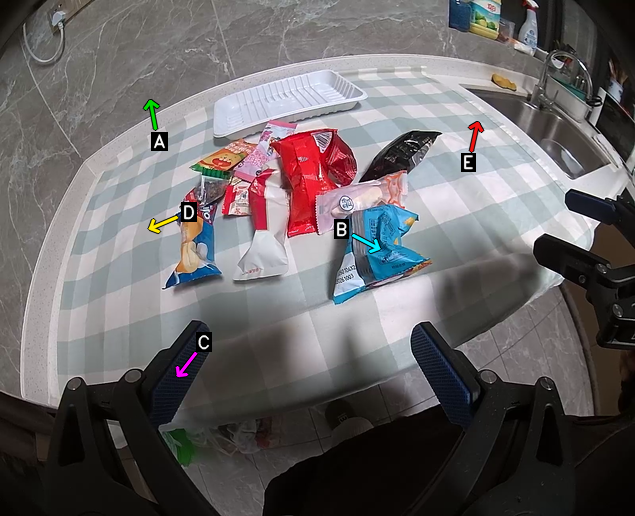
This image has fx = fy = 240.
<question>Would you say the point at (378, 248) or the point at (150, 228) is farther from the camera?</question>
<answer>The point at (150, 228).</answer>
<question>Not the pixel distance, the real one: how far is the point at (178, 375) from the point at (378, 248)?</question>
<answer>6.1 inches.</answer>
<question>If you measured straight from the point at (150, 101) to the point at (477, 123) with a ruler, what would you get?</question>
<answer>27.6 inches.</answer>
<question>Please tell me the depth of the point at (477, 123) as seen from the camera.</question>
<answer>13.1 inches.</answer>
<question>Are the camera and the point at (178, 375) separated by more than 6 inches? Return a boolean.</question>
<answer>False</answer>
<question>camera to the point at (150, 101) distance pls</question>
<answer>15.8 inches.</answer>
